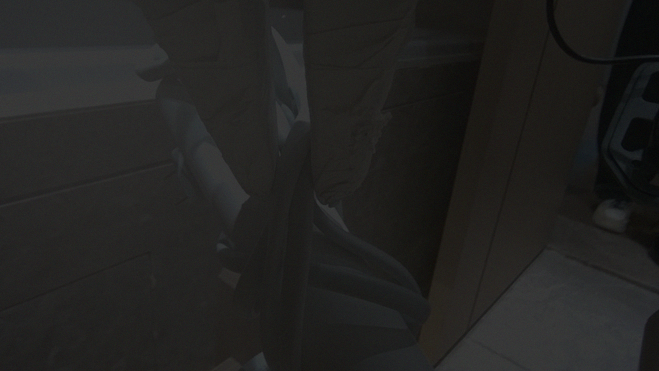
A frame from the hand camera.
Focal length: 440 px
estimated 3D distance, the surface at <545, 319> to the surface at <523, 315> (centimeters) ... 5.5
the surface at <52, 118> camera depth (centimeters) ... 31.6
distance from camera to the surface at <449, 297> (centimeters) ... 86.8
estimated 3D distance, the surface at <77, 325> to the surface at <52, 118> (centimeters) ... 19.0
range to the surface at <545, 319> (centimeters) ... 119.6
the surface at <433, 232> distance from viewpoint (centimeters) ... 99.9
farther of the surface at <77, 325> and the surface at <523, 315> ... surface at <523, 315>
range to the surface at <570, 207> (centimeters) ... 171.1
